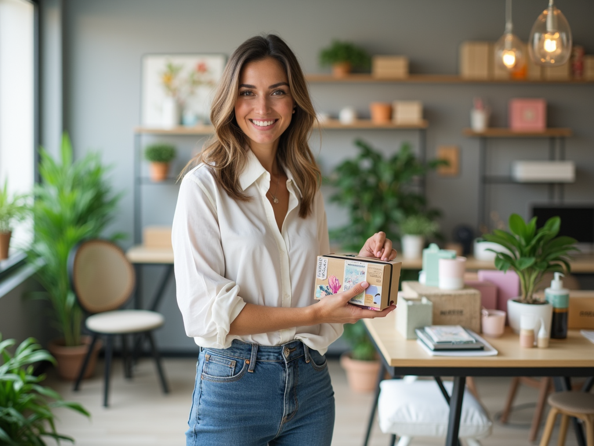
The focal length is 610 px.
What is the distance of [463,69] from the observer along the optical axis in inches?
181

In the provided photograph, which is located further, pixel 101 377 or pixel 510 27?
pixel 101 377

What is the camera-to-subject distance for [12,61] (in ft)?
13.6

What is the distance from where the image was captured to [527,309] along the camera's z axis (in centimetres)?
224

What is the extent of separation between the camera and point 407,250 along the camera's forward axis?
14.0 feet

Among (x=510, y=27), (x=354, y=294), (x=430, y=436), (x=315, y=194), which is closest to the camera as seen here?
(x=354, y=294)

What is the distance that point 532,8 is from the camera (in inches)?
185

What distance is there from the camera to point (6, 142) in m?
4.08

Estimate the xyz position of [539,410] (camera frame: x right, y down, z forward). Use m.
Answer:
(1.31, 1.01, 3.28)

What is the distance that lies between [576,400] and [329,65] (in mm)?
3099

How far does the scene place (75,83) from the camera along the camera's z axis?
4.76m

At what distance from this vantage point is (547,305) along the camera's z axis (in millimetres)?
2236

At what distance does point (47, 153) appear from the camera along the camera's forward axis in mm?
4371

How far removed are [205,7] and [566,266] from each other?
3.48 m

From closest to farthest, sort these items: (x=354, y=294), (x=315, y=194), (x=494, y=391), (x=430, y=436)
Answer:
(x=354, y=294)
(x=315, y=194)
(x=430, y=436)
(x=494, y=391)

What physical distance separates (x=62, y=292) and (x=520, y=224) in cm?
320

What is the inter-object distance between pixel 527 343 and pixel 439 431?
49 cm

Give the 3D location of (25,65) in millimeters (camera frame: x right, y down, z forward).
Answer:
(-1949, -1128, 4363)

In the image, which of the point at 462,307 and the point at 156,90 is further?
the point at 156,90

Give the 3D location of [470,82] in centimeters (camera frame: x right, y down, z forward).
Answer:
(134, -109, 470)

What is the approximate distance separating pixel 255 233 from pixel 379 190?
2868 mm

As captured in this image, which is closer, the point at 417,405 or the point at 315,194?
the point at 315,194

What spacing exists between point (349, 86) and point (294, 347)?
140 inches
